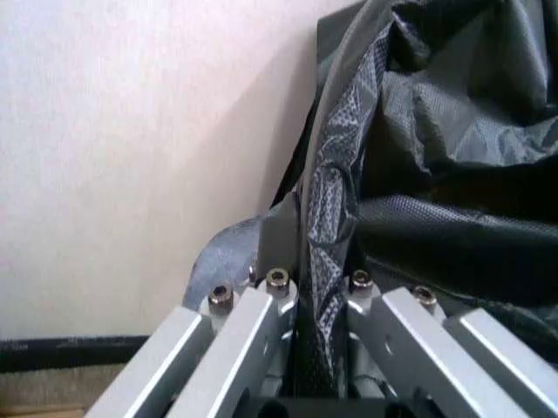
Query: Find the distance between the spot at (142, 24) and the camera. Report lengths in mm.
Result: Around 263mm.
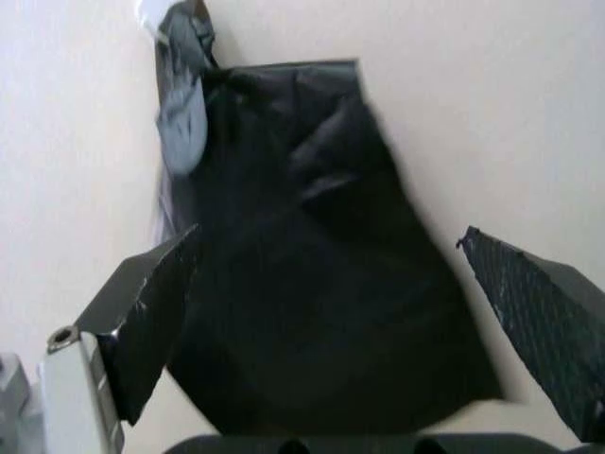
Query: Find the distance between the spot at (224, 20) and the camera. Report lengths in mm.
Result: Around 285mm.
